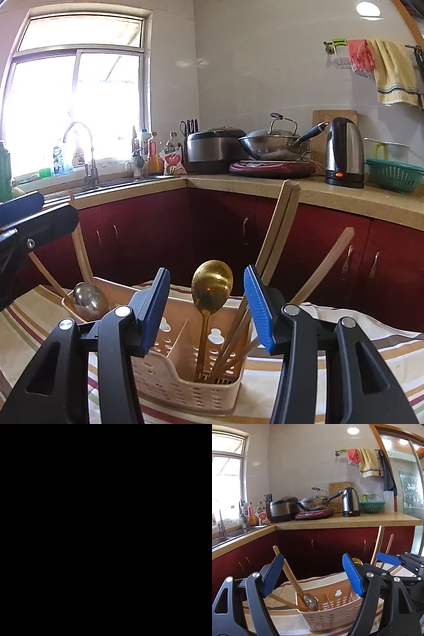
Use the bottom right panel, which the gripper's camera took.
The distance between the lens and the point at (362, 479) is 38.5 inches.
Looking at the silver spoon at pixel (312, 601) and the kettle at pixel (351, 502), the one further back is the kettle.
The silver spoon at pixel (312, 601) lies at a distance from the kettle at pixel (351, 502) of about 27.8 inches.
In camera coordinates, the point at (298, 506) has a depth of 40.7 inches.
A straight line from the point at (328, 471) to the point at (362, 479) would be 16.6 inches long.
